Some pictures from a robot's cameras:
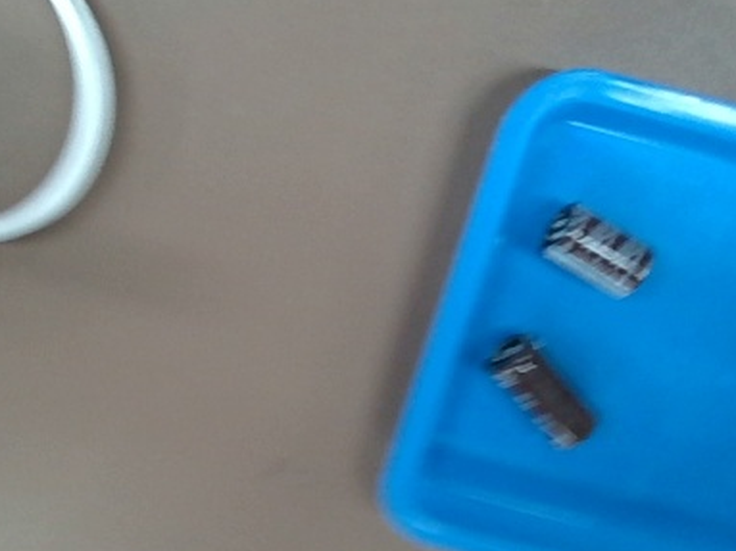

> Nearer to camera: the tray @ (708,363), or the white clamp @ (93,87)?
the white clamp
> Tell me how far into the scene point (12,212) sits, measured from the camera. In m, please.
around 0.375 m
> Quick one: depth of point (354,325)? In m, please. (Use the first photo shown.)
around 0.416 m
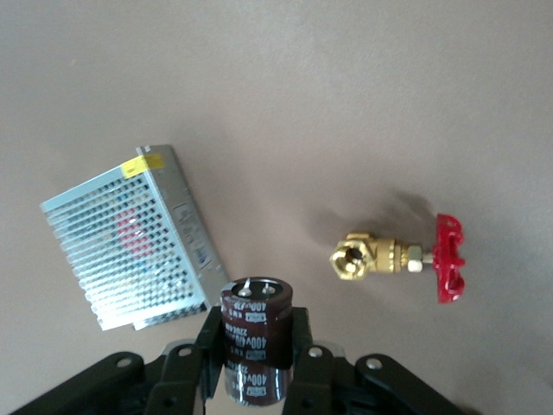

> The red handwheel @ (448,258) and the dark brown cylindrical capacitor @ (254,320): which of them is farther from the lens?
the red handwheel
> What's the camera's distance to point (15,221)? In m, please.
around 0.306 m
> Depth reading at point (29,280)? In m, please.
around 0.319 m
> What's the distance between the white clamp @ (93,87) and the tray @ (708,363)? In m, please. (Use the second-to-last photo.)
around 0.351 m
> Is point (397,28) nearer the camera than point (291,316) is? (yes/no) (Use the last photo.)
no
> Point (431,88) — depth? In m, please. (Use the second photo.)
around 0.201 m
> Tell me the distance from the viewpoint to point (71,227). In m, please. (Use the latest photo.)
around 0.248 m
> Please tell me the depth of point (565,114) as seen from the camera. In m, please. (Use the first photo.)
around 0.367 m
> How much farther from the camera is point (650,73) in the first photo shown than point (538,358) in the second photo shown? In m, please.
0.158 m
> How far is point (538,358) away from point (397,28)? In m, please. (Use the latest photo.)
around 0.233 m
